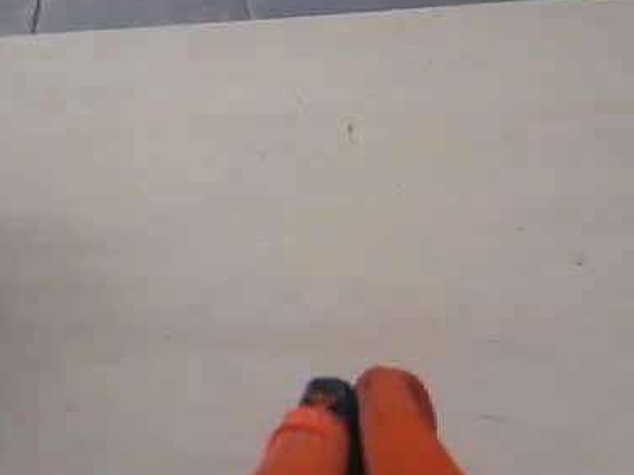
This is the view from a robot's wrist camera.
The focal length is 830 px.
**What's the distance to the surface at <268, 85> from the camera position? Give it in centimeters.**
around 58.1 centimeters

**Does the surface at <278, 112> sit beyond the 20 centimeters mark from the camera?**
yes

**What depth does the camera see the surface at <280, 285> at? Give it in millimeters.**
around 412 millimeters

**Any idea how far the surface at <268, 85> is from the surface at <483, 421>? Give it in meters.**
around 0.325 meters

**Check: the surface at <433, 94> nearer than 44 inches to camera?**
yes

